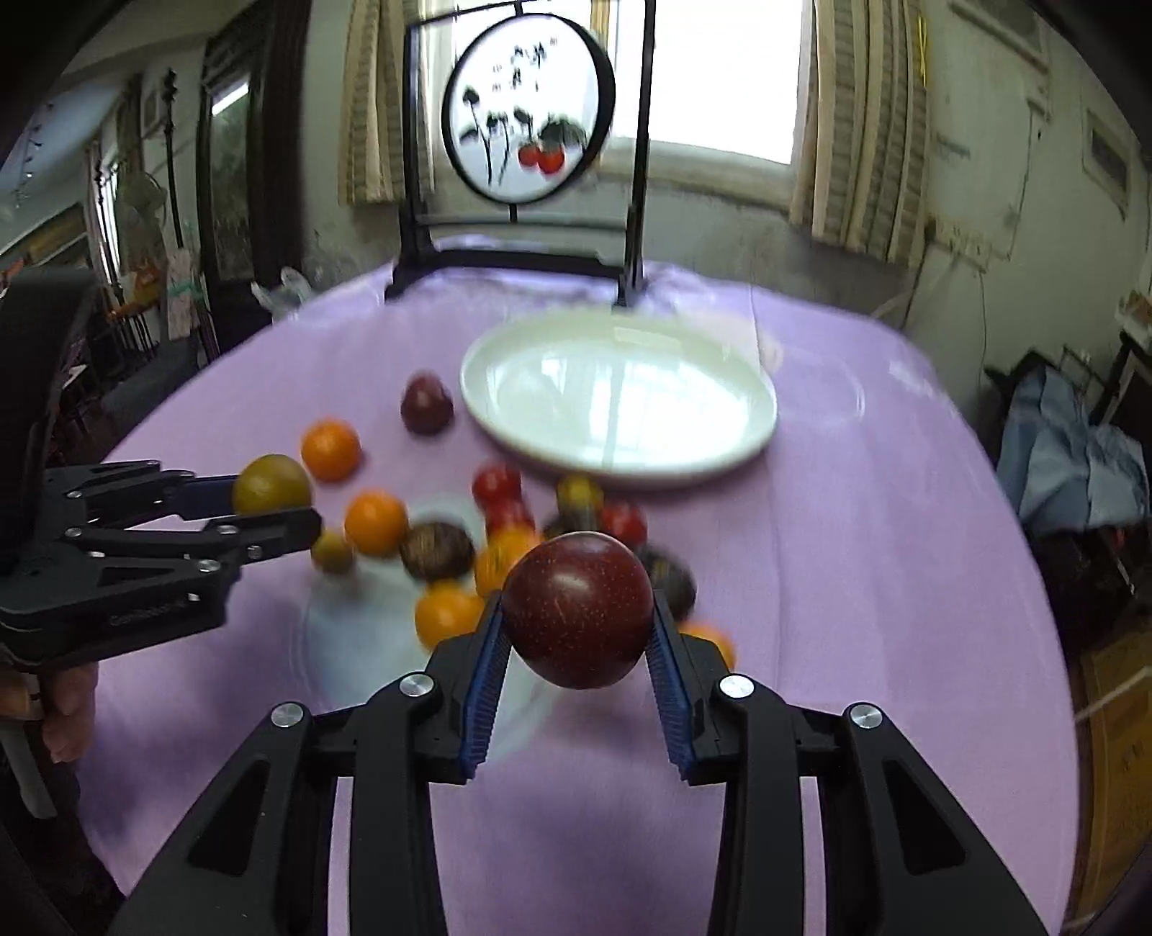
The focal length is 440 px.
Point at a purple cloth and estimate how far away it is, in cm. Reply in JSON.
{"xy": [862, 560], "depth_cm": 24.6}
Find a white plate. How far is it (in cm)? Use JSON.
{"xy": [613, 394], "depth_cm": 37.0}
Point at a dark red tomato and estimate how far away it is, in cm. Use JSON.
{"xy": [497, 482], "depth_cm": 26.0}
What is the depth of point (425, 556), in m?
0.225
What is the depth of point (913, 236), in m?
0.652
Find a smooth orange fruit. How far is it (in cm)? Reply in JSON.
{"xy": [374, 521], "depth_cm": 22.9}
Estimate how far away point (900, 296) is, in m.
0.857
